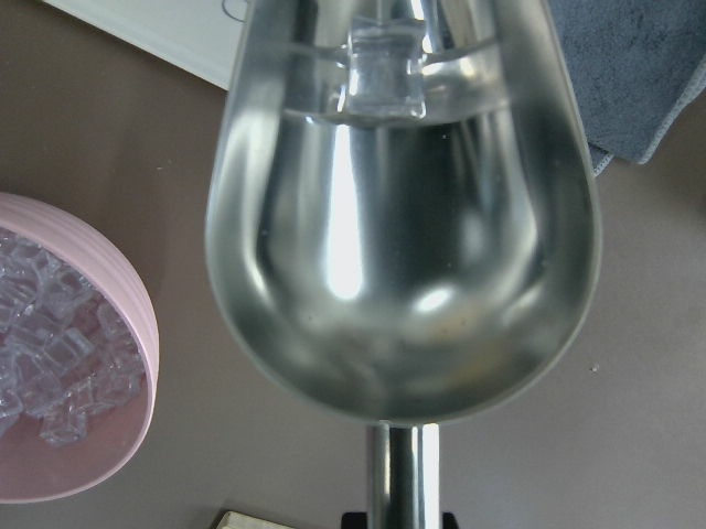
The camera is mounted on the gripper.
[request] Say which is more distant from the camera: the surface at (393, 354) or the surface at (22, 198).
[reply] surface at (22, 198)
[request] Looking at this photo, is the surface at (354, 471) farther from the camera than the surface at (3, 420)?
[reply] yes
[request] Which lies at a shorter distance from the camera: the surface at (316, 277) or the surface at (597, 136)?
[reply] surface at (316, 277)
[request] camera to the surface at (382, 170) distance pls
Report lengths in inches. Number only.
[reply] 5.3
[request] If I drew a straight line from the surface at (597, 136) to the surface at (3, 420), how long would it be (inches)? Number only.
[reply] 16.8
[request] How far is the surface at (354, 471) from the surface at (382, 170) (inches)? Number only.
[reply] 14.9
